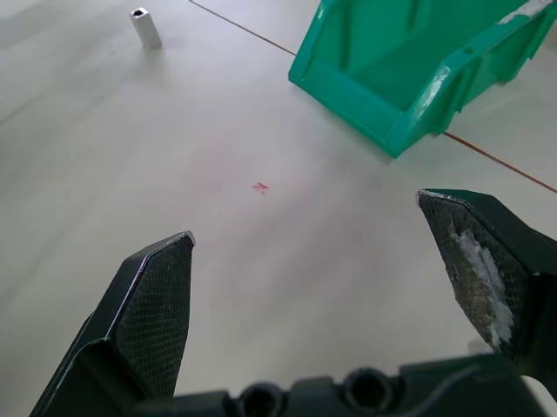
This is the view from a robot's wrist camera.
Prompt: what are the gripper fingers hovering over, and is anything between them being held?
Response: they're over a pale, smooth surface and aren't holding anything.

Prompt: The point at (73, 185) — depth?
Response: 27 cm.

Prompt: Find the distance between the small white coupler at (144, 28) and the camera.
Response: 36 cm.

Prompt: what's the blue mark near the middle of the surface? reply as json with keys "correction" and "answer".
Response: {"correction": "the mark isn't blue, it's red", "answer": "a small red smudge or scribble on the pale surface"}

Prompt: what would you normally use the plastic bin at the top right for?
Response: it's normally used for storing and sorting small parts or hardware.

